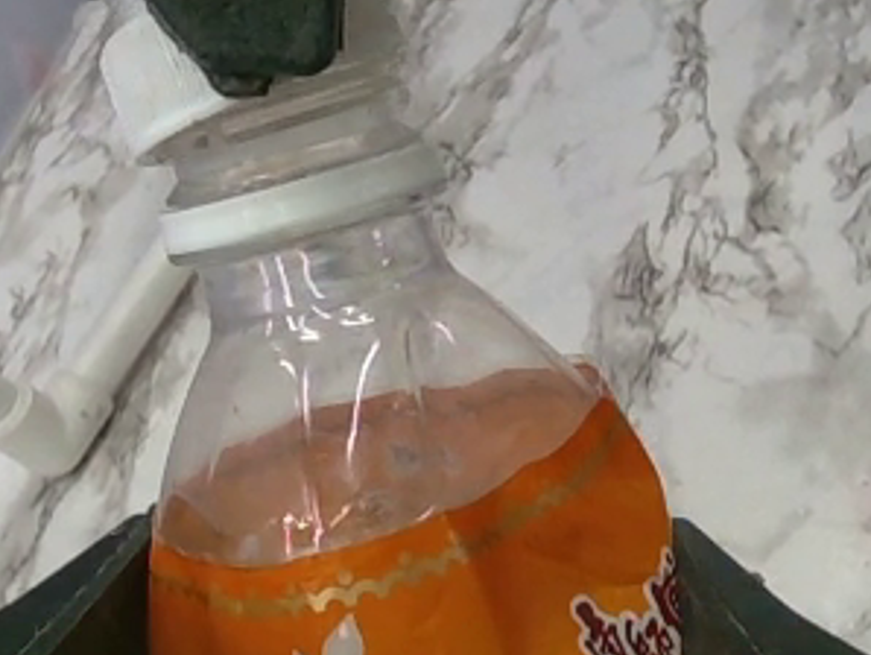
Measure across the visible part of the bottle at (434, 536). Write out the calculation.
True size ≈ 5.3 cm
Opposite edges: (152, 547), (666, 528)
Size in the image = √((666 - 152)² + (547 - 528)²) = 514 px
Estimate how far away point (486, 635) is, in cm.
10.2
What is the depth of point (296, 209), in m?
0.108
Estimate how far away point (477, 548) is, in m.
0.105
